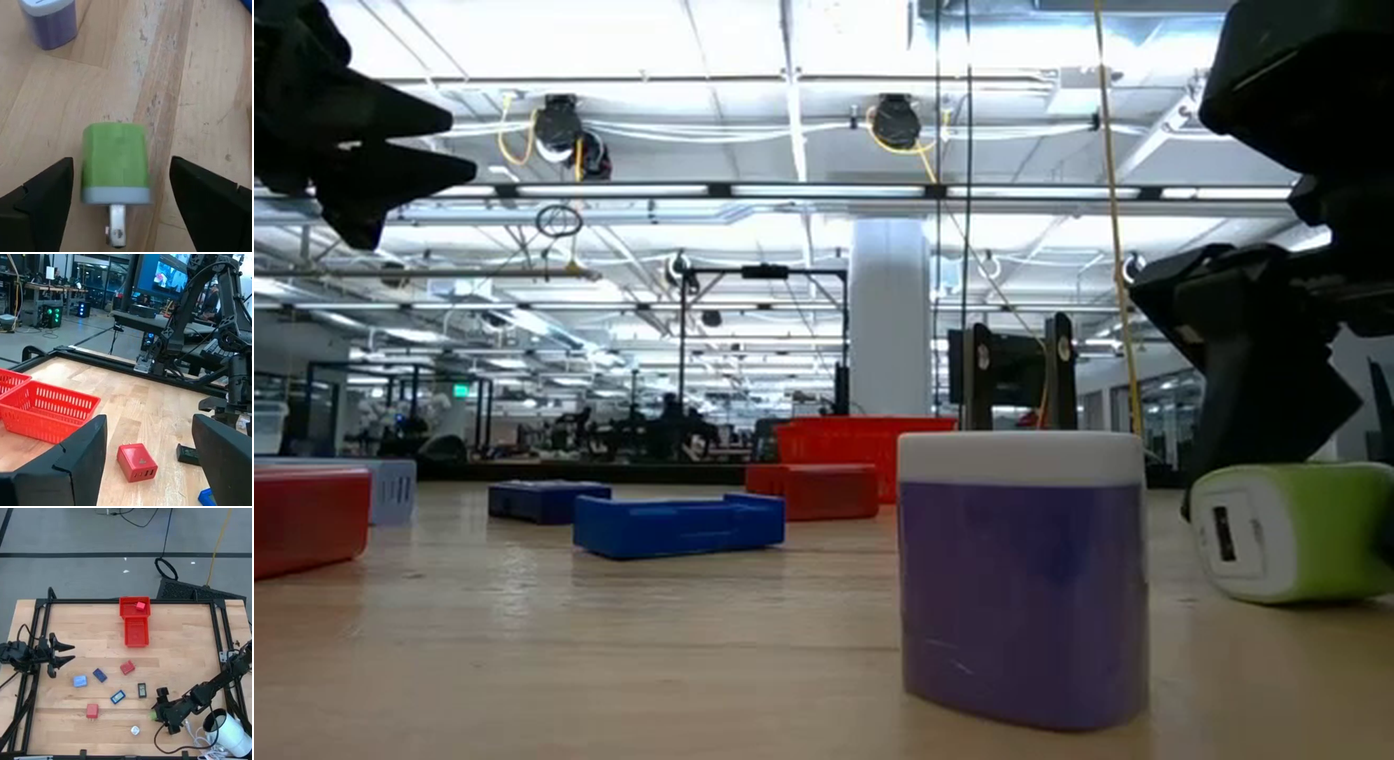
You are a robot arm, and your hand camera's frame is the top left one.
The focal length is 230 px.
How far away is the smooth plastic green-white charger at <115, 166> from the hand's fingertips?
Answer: 1.6 cm
